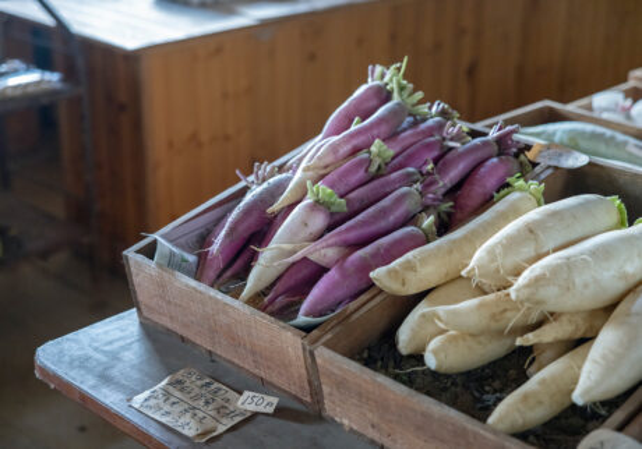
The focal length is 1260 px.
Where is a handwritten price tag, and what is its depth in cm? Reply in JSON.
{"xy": [191, 405], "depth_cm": 178.7}
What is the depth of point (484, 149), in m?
2.060
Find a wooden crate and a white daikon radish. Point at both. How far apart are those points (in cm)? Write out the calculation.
Wooden crate: at (226, 313), depth ≈ 182.5 cm
White daikon radish: at (454, 246), depth ≈ 181.9 cm
Difference in the image plane ≈ 34.3 cm
Depth difference = 182.5 − 181.9 = 0.6 cm
Total distance = √(difference in the image plane² + depth difference²) = √(34.3² + 0.6²) = 34.3 cm
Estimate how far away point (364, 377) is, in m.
1.672
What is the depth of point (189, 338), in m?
1.922
